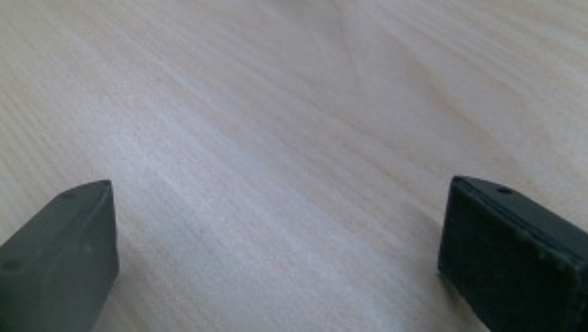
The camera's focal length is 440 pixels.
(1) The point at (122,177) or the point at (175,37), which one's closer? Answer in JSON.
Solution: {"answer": "point at (122,177)"}
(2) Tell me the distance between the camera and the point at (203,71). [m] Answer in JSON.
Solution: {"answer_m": 0.135}
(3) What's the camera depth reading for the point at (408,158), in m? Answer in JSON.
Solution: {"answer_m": 0.124}
